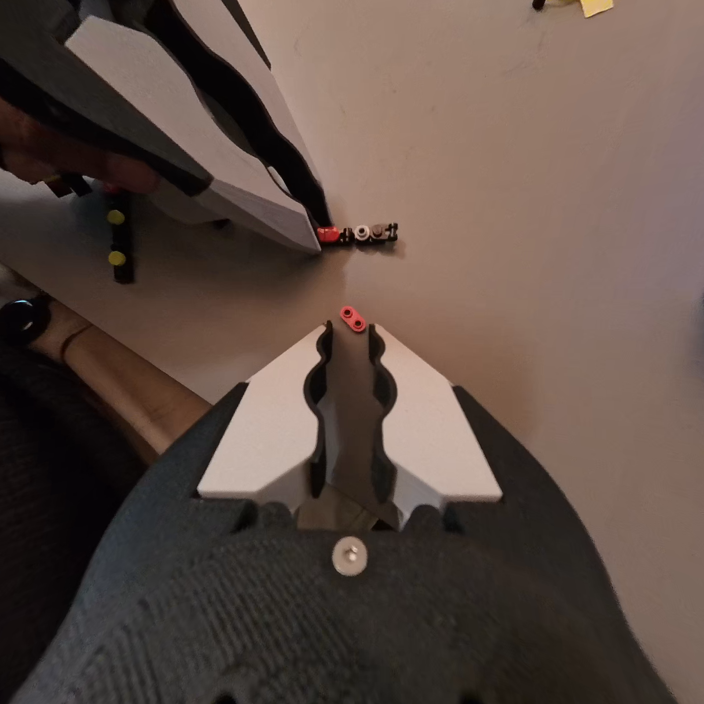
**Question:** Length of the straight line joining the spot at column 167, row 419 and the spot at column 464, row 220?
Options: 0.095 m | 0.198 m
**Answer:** 0.198 m

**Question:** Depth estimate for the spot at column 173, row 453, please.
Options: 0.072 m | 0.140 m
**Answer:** 0.072 m

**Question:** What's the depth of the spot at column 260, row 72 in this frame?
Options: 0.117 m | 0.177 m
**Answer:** 0.117 m

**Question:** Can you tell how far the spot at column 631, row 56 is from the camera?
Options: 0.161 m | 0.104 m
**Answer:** 0.161 m

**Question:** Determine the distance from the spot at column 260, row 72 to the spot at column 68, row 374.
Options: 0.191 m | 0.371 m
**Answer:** 0.191 m

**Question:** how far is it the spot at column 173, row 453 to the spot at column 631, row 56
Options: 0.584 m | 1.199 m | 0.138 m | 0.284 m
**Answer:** 0.284 m

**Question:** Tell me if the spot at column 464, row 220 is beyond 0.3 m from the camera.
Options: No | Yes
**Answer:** No

